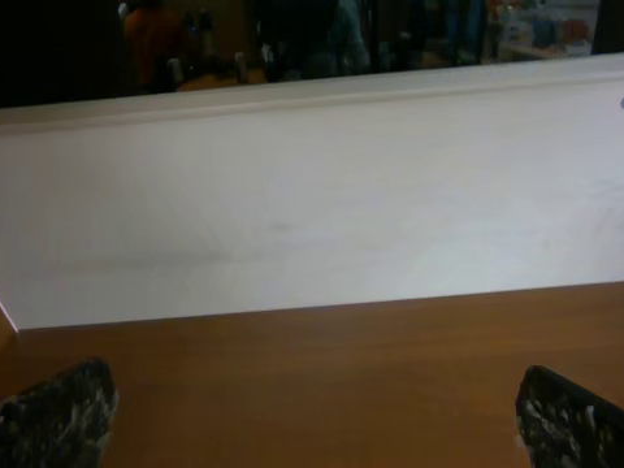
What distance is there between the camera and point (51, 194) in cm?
67.0

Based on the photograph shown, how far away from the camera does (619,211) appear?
69.2cm

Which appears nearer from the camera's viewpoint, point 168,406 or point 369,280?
point 168,406

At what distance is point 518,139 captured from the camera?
2.074 feet

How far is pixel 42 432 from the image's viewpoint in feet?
0.235

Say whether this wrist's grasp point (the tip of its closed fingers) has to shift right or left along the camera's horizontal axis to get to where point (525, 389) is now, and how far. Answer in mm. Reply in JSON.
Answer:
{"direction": "right", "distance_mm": 46}

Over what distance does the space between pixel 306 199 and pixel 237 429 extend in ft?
1.145

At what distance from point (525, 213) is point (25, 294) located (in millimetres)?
883

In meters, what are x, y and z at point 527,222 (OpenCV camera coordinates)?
(0.365, -0.019, 0.702)

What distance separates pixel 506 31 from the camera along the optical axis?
64.5cm

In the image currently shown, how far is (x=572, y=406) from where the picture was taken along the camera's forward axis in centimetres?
7.6

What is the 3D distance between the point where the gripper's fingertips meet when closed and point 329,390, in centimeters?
55.0

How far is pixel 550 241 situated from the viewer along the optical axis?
2.360ft

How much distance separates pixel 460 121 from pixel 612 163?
10.46 inches

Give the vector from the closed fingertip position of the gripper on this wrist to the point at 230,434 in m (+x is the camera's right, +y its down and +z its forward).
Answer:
(-0.110, 0.233, 0.466)

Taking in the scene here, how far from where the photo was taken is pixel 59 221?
2.274 feet

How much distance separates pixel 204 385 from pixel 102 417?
59.4 cm

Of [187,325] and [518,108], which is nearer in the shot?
[518,108]

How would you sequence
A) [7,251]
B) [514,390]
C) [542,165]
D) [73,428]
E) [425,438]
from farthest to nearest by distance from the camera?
[7,251], [542,165], [514,390], [425,438], [73,428]

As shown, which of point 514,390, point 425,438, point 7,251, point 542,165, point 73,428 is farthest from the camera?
point 7,251

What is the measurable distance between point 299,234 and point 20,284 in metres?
0.501

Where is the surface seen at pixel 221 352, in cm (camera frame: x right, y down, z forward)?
(-14.8, 19.5, 69.6)

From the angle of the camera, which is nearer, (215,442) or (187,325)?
(215,442)

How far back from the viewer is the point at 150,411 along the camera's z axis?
60.8 centimetres

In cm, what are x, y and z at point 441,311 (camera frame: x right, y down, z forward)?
(22.8, 13.6, 73.6)

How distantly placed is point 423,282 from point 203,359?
0.401 metres

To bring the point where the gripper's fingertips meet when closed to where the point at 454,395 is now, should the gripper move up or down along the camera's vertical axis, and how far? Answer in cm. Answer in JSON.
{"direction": "down", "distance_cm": 19.3}
